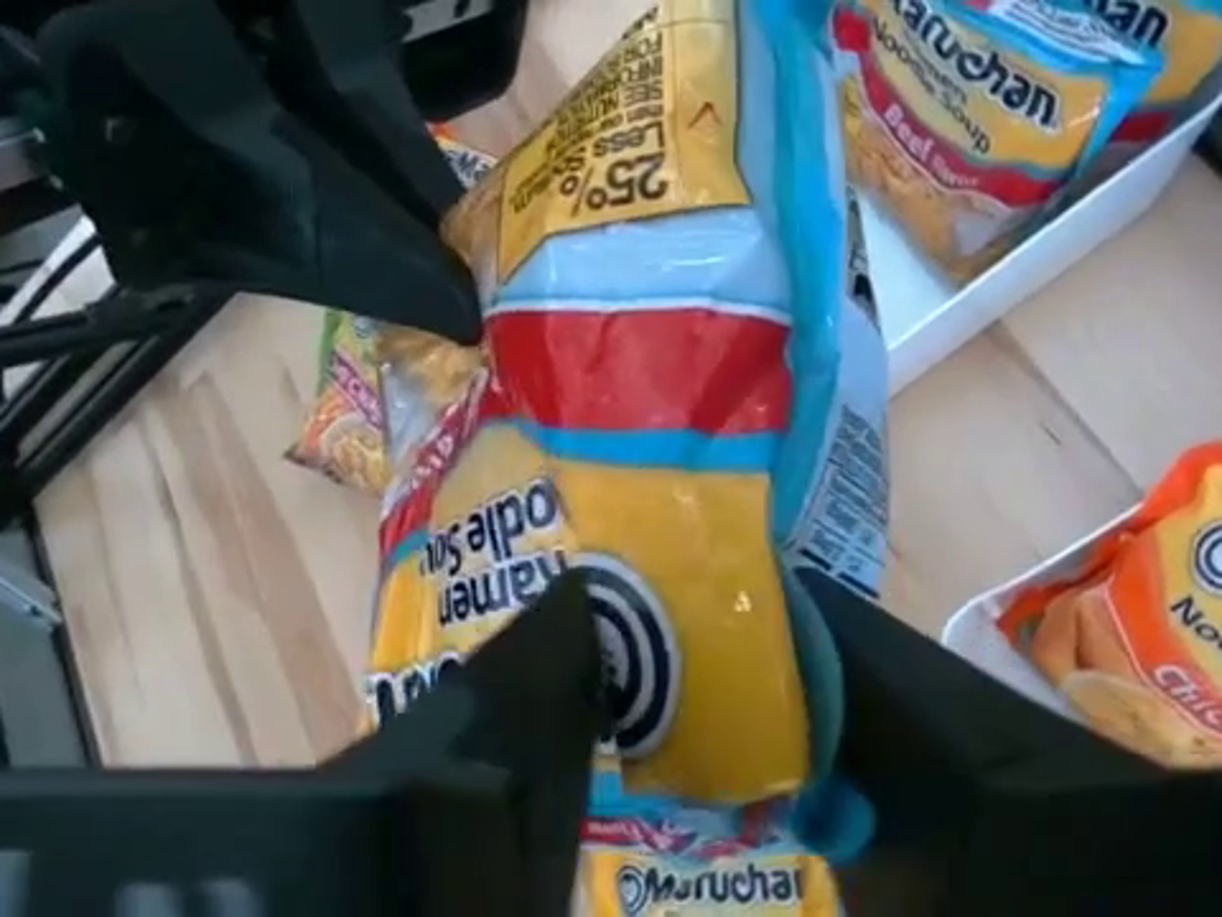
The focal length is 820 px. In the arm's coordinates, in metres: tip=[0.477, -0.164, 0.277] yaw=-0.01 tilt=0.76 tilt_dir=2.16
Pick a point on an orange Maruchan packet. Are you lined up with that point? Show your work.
Orange Maruchan packet: pixel (1192, 645)
Going straight down, the gripper lands at: (686, 603)
Offset right in the image: about 0.080 m
Offset up in the image: about -0.002 m
Image right, in the arm's axes = (cos(yaw), sin(yaw)) = (cos(-0.01), sin(-0.01)) = (1.000, -0.010)
Image up, in the arm's axes = (-sin(yaw), cos(yaw)) = (0.010, 1.000)
Move = offset right * image right + offset up * image up = 0.080 * (1.000, -0.010) + (-0.002) * (0.010, 1.000) = (0.080, -0.003) m
Goal = tip + move = (0.477, -0.164) + (0.080, -0.003) = (0.557, -0.167) m
Length of the move = sqrt(0.080^2 + (-0.003)^2) = 0.080 m
Lined up (within 0.02 m)? 0.080 >= 0.02, so no
